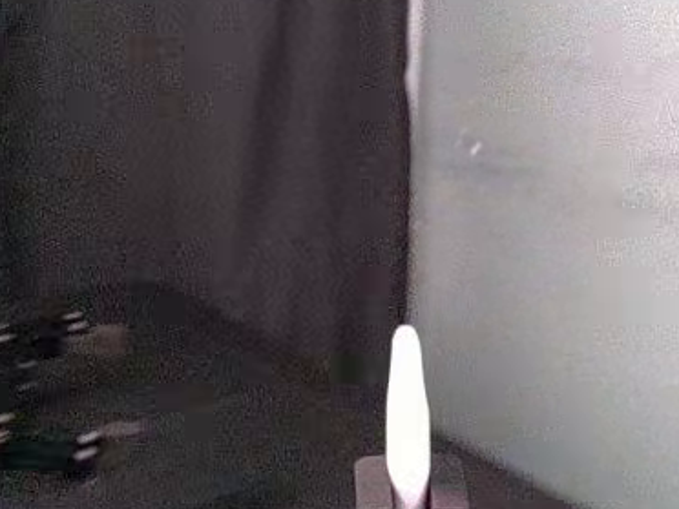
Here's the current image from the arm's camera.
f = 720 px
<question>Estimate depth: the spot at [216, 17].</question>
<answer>I'd estimate 846 millimetres.</answer>
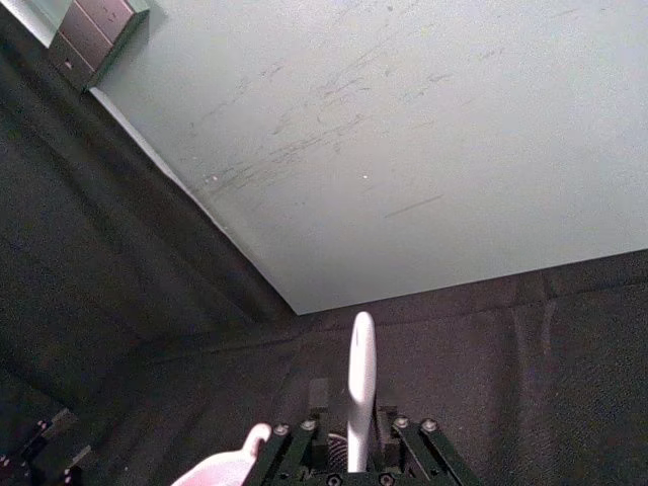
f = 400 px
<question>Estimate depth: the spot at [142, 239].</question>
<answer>I'd estimate 915 millimetres.</answer>
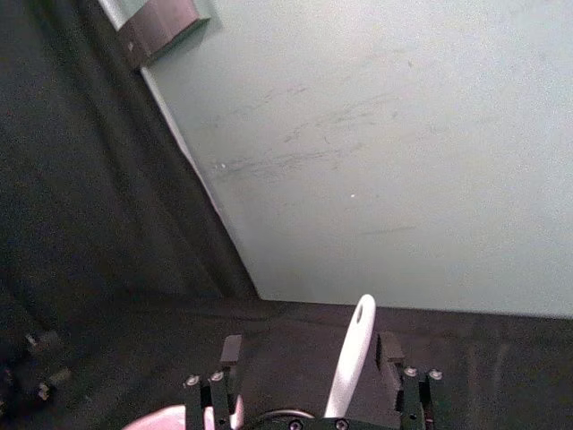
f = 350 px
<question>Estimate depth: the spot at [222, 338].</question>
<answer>I'd estimate 520 millimetres.</answer>
